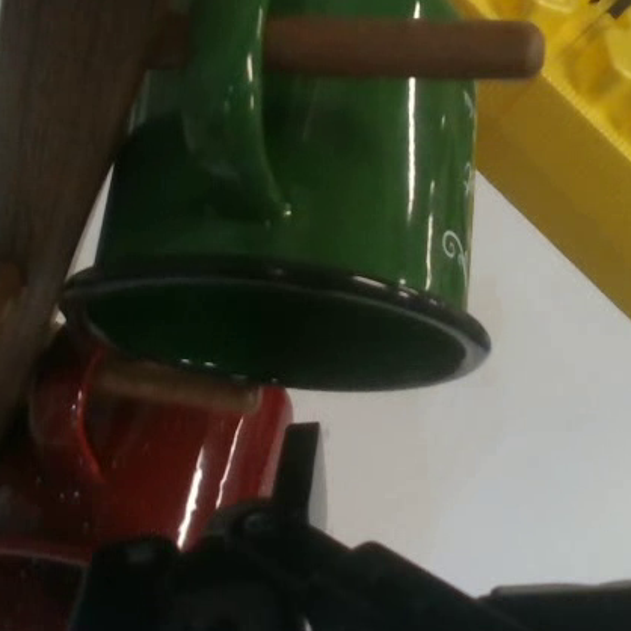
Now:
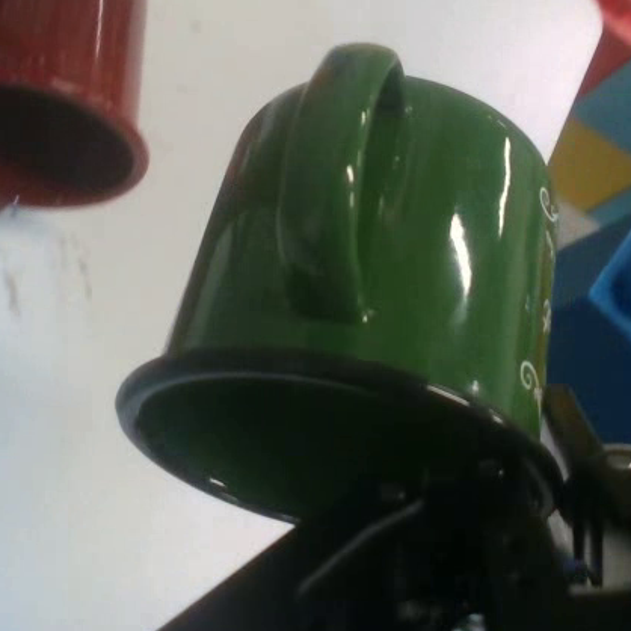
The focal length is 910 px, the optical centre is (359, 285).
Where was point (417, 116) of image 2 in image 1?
moved
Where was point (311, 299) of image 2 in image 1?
moved
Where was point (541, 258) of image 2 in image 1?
moved
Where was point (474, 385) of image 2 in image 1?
moved
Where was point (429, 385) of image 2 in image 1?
moved
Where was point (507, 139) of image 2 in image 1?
moved
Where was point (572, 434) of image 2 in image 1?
on the gripper
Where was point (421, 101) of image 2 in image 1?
moved
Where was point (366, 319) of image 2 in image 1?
moved
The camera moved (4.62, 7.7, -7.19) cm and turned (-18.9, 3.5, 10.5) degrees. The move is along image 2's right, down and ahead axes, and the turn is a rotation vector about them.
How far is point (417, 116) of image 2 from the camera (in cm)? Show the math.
Same point in image 1: it moved, so can't triangulate
Depth ≈ 16.2 cm
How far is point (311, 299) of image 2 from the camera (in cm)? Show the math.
Same point in image 1: it moved, so can't triangulate
Depth ≈ 13.8 cm
